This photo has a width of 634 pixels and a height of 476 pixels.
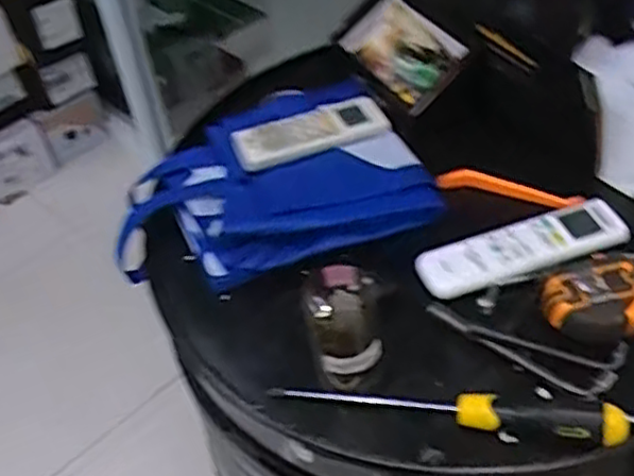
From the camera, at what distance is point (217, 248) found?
660mm

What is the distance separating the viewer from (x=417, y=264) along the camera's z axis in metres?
0.625

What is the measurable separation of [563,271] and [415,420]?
17.1cm

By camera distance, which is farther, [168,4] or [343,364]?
[168,4]

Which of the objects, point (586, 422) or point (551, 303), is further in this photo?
point (551, 303)

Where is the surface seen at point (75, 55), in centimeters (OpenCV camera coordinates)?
(-68.4, -51.7, 212.8)

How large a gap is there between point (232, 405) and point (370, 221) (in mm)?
196

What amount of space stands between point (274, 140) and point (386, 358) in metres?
0.275

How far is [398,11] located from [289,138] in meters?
0.205

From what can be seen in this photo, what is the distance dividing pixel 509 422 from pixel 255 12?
7.398ft

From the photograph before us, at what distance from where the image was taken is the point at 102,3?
1.841 metres

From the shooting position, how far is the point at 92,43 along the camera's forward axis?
2.120m

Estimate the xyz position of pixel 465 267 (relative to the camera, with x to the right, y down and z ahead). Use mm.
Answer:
(123, 24, 614)

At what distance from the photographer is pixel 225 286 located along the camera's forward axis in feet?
2.134

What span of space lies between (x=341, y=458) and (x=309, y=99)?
0.403 m

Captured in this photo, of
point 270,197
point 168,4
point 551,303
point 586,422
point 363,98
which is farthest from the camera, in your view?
point 168,4

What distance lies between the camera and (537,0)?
70.0 centimetres

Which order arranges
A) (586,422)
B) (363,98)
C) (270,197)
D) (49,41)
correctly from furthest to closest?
(49,41)
(363,98)
(270,197)
(586,422)

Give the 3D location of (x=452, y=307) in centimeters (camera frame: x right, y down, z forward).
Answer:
(11.1, 5.7, 60.5)

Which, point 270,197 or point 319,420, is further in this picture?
point 270,197

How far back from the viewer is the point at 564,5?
701 mm

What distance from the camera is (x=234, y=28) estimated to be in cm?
249.4

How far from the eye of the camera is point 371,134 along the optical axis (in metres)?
0.757
